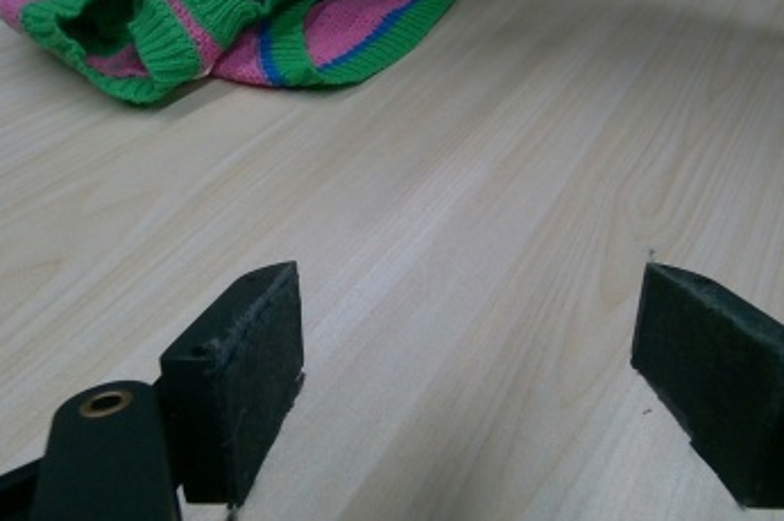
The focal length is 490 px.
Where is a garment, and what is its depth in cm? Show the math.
Pixel: (143, 41)
Edge pixels: (41, 47), (413, 47)
Apparent span = 413 - 41 = 372 px
Physical span: about 16.6 cm
Distance from the camera = focal length * physical span / apparent span = 490 * 16.6 / 372 = 21.9 cm
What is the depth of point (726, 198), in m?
0.214
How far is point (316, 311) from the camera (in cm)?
16.8
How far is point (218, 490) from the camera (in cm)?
7.1
